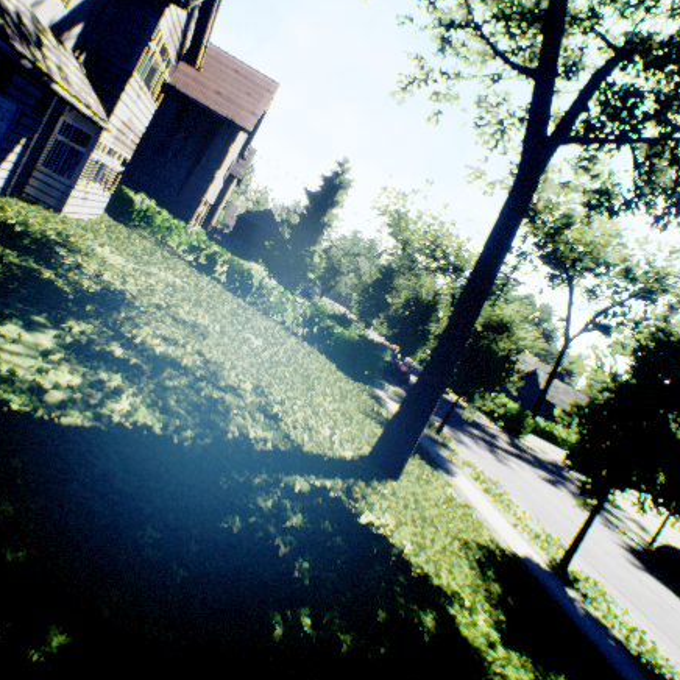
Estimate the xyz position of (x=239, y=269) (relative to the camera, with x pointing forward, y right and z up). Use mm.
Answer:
(22810, -4789, 3370)

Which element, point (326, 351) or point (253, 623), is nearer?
point (253, 623)

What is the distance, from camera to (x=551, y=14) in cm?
1042

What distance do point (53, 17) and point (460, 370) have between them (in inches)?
709

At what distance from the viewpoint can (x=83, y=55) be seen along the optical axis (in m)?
11.2

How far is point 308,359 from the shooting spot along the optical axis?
63.0 ft

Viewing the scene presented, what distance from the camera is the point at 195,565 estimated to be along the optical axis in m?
4.06

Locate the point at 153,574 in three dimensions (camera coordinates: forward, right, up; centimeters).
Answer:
(369, -137, -168)

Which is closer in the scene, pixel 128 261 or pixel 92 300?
pixel 92 300

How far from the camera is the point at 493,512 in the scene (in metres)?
15.4

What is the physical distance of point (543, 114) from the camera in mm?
10854

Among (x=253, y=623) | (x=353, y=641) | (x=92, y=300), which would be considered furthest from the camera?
(x=92, y=300)

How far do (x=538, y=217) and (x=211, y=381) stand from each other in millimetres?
41639

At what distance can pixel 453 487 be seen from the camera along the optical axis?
1552cm

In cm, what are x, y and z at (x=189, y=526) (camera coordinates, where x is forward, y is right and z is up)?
(450, -135, -163)

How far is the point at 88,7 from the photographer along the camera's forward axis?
1038 cm

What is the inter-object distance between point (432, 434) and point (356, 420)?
728cm

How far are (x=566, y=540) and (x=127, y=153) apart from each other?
752 inches

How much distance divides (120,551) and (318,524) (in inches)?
122

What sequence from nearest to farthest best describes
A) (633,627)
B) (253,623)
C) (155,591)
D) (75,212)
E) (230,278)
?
(155,591) → (253,623) → (633,627) → (75,212) → (230,278)

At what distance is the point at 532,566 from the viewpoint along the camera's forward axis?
12.7 metres

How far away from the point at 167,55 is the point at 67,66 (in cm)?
715

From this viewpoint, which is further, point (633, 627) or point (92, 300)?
point (633, 627)
